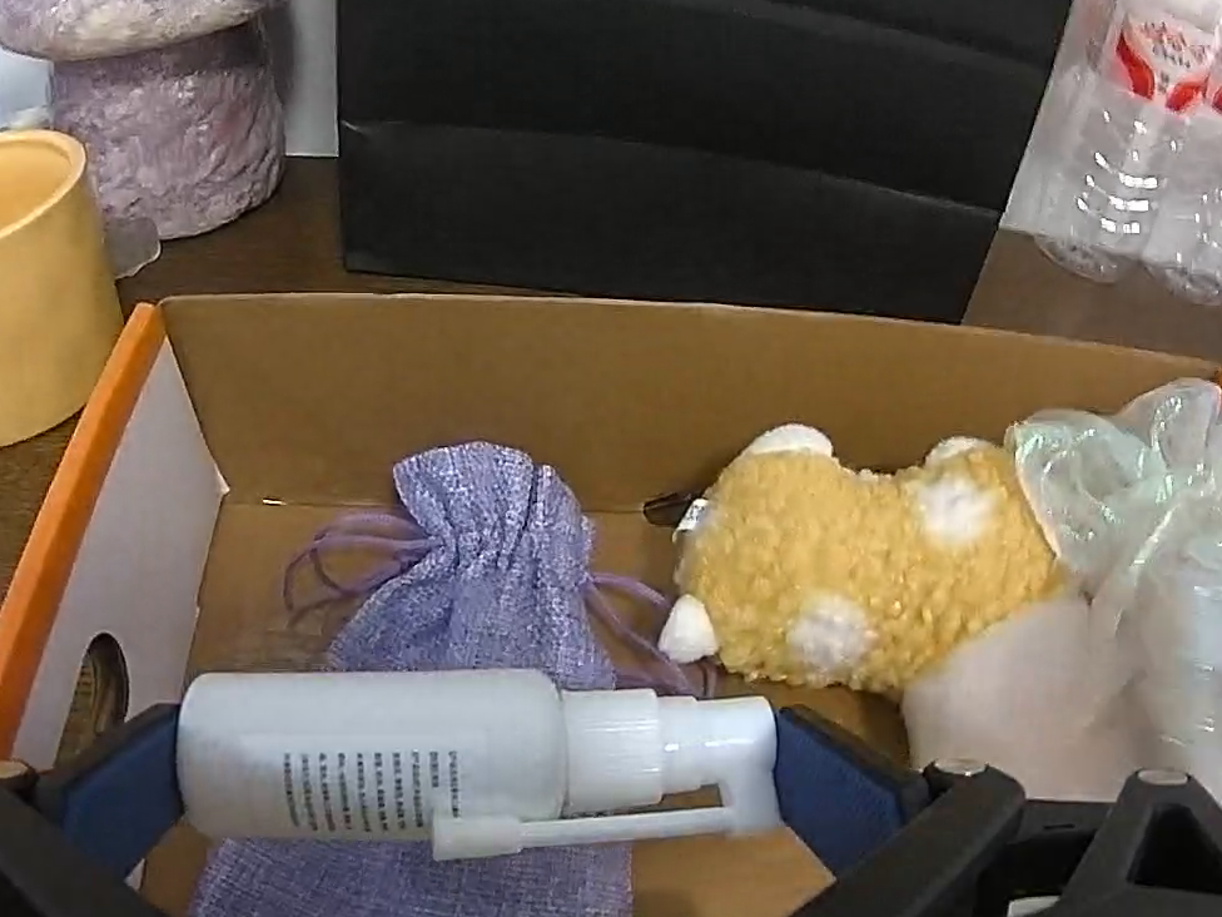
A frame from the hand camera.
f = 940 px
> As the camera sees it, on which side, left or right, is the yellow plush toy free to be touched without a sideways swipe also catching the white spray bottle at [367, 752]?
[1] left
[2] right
2
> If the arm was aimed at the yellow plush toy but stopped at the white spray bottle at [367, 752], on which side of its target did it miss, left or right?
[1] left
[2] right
1
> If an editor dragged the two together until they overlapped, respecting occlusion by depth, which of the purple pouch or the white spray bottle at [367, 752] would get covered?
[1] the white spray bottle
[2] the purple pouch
2
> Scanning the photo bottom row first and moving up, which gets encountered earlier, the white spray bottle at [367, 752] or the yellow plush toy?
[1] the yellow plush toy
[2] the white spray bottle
2
